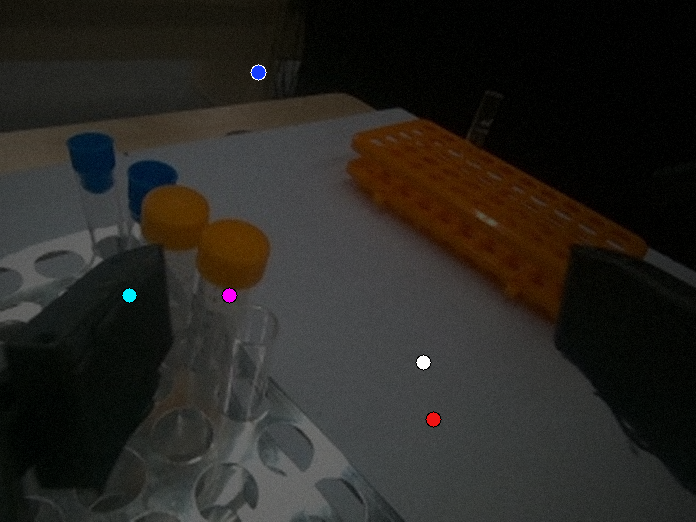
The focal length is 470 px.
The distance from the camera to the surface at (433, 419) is twenty-seven centimetres.
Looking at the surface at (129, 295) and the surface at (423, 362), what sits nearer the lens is the surface at (129, 295).
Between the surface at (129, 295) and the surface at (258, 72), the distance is one hundred ninety-one centimetres.
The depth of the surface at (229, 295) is fourteen centimetres.
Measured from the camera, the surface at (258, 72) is one hundred eighty centimetres away.
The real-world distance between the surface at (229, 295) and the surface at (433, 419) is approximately seventeen centimetres.
